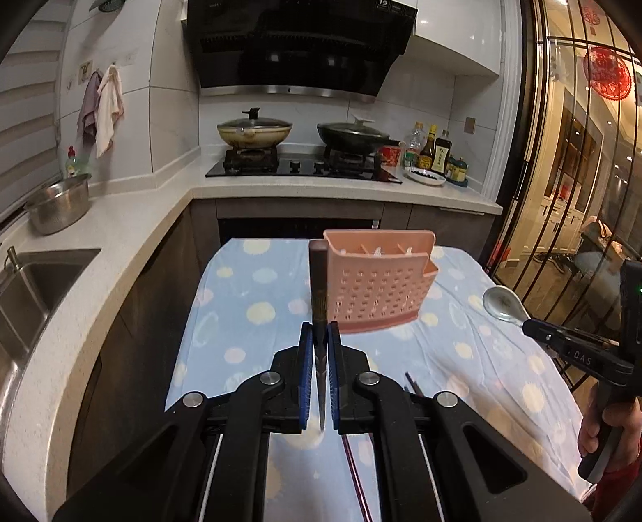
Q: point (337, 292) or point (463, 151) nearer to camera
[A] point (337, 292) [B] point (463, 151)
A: [A] point (337, 292)
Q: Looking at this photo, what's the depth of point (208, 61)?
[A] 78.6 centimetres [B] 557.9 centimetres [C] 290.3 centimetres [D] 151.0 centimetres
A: [A] 78.6 centimetres
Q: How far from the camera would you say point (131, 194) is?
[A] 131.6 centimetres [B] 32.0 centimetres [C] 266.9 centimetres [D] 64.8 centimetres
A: [D] 64.8 centimetres
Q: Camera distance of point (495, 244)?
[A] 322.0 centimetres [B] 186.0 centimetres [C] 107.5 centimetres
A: [C] 107.5 centimetres
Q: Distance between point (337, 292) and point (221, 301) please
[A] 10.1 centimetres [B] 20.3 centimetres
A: [B] 20.3 centimetres
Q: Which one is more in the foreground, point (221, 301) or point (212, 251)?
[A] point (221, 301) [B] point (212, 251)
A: [A] point (221, 301)
